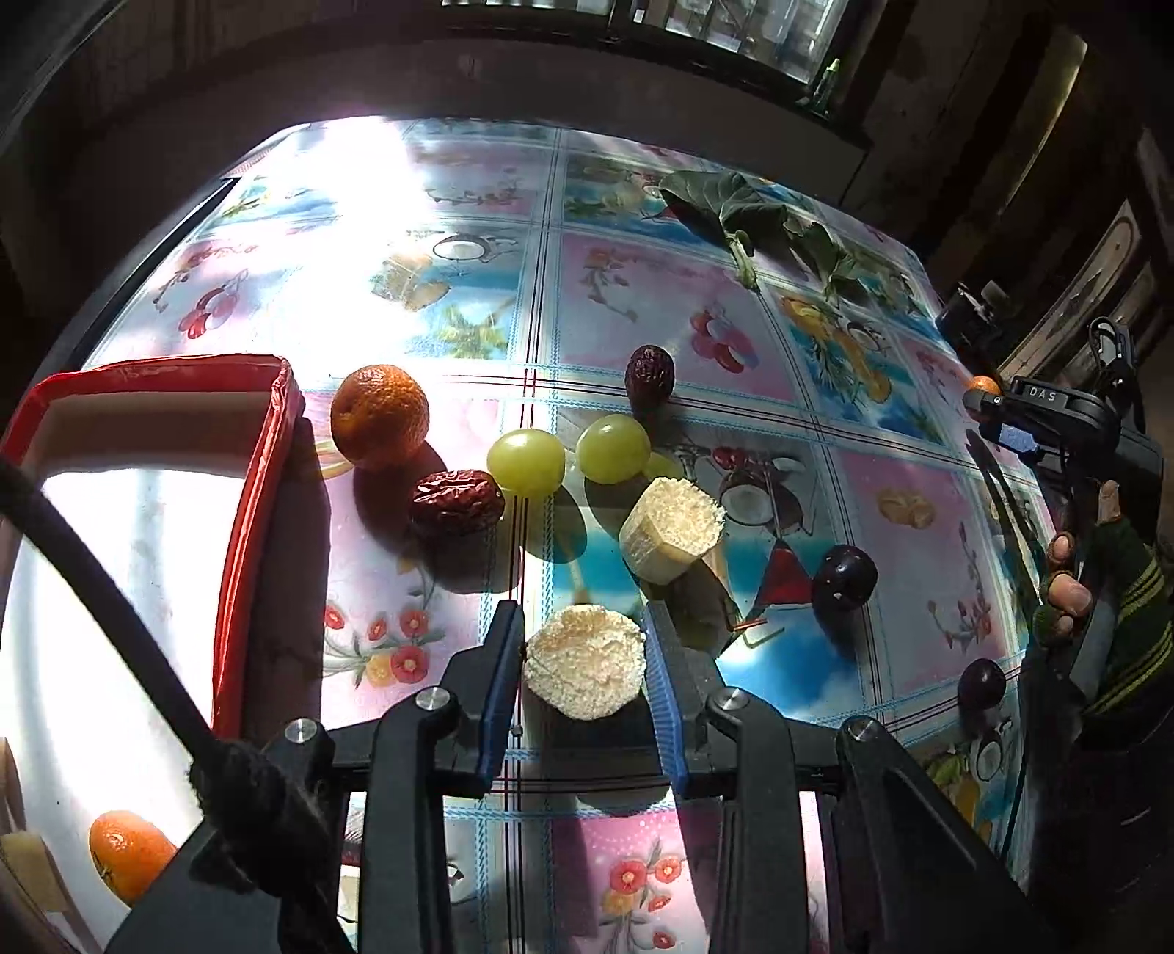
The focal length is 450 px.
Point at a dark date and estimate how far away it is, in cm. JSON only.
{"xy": [650, 375], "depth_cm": 17.7}
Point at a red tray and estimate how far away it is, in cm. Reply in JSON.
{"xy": [250, 513], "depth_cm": 10.5}
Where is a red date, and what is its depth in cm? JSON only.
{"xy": [457, 500], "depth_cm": 13.5}
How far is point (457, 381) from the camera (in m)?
0.180
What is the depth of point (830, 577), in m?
0.149
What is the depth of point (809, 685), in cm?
14.4
